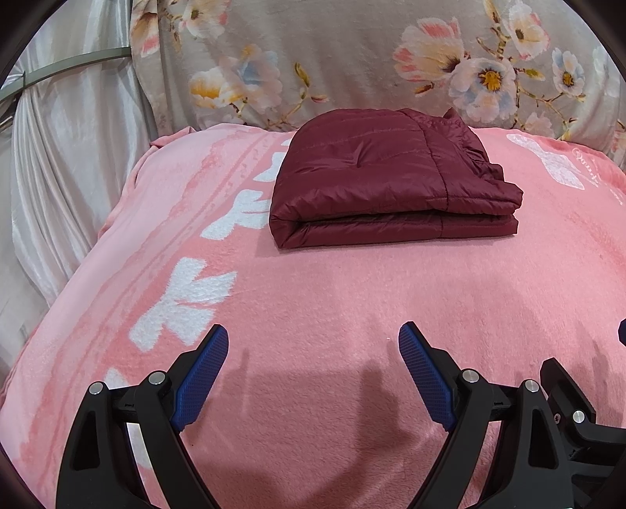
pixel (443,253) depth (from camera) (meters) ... 0.187
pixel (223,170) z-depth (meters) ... 0.401
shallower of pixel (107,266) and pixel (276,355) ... pixel (276,355)
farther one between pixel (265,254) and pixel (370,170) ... pixel (265,254)
